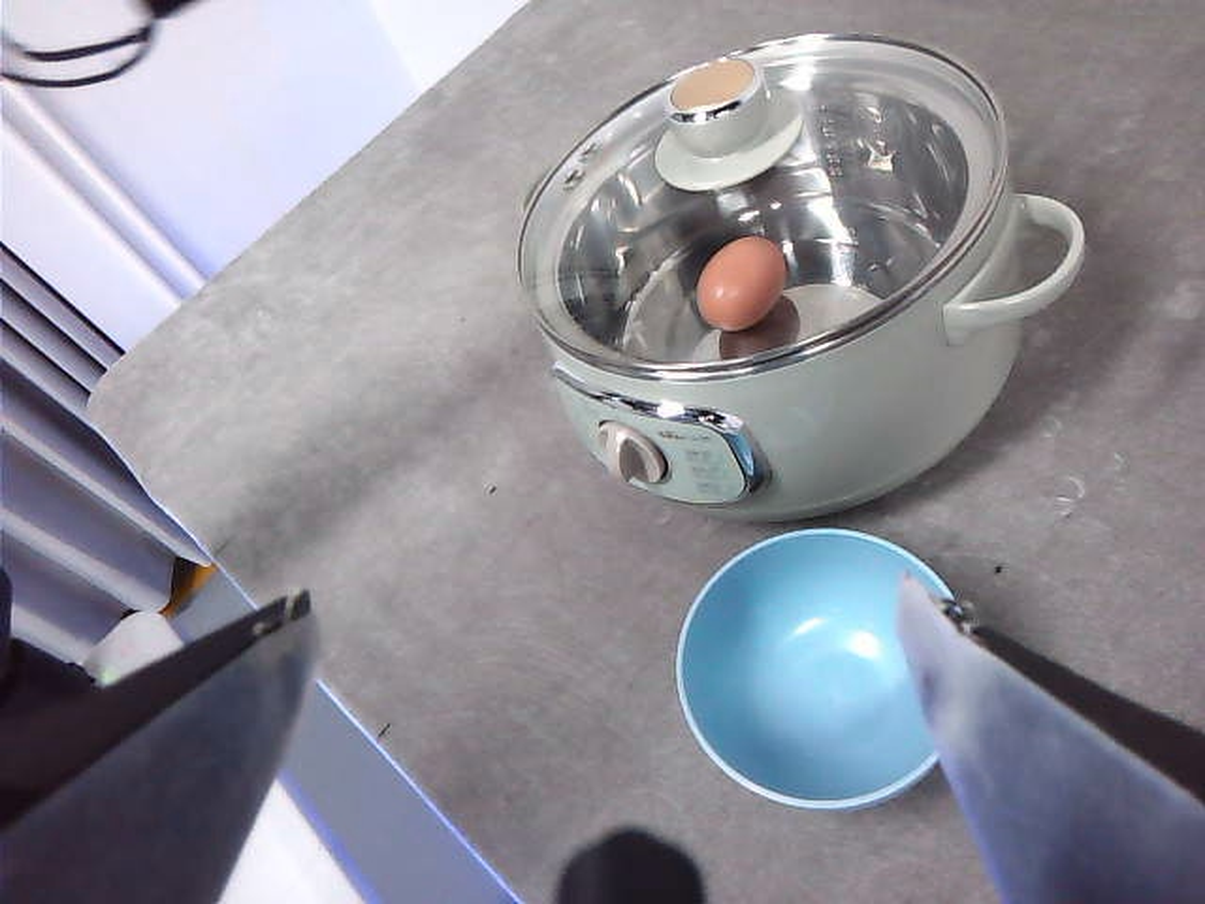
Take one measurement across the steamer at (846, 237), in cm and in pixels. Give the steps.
Physical span ≈ 23.9 cm
Opposite edges: (575, 427), (1006, 126)
Span in pixels = sqrt((1006 - 575)^2 + (427 - 126)^2) = 526 px
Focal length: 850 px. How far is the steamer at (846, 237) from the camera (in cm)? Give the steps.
Depth = focal length * physical span / span in pixels = 850 * 23.9 / 526 = 38.6 cm
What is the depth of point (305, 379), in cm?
69.1
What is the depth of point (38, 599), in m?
1.49
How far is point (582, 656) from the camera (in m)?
0.45
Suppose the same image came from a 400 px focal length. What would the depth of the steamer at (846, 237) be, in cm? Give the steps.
Depth = focal length * physical span / span in pixels = 400 * 23.9 / 526 = 18.2 cm
